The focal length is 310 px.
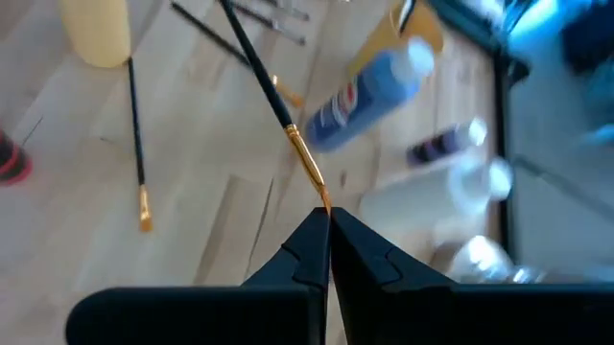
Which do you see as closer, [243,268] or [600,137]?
[243,268]

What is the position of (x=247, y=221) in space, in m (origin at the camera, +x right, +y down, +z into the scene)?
(-0.059, 0.052, 0.314)

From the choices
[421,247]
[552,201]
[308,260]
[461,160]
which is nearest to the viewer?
[308,260]

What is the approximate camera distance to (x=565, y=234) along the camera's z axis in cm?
199.5

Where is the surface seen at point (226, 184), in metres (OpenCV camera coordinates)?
(-0.079, 0.014, 0.316)

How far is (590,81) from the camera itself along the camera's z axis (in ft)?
9.413

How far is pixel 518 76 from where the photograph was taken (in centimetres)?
60.7

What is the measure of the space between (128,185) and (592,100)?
12.453 ft

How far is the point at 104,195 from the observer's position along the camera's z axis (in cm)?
26.7

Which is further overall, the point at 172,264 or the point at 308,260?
the point at 172,264

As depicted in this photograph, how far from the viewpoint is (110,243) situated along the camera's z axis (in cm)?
26.0

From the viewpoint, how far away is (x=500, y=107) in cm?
55.6

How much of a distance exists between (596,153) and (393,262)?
342.2cm

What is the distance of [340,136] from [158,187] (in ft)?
0.610

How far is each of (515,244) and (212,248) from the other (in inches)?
16.82

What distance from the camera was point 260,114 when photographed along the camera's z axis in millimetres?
355

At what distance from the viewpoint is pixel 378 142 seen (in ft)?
1.376
